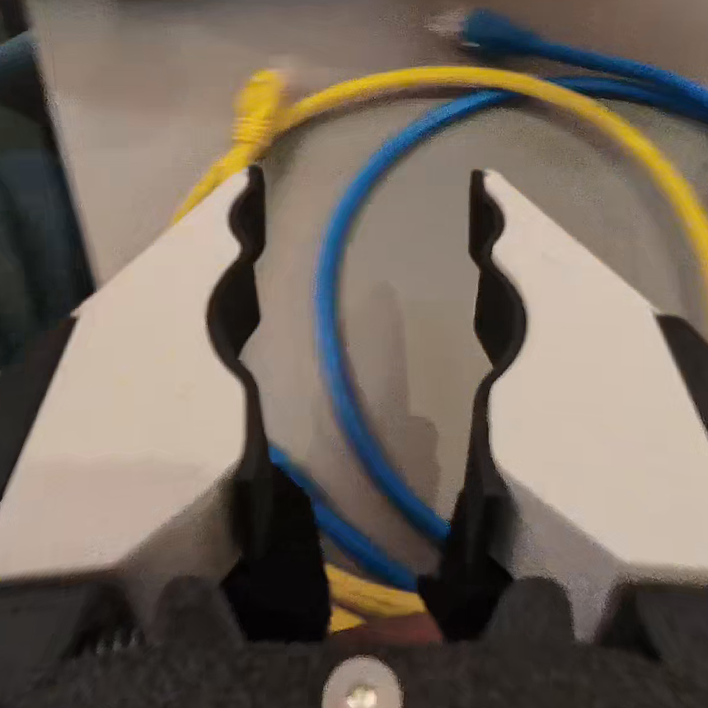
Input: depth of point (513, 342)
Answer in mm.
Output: 98
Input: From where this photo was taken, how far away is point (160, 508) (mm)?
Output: 72
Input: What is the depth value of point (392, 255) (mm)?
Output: 212
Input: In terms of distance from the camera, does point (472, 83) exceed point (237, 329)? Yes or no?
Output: yes
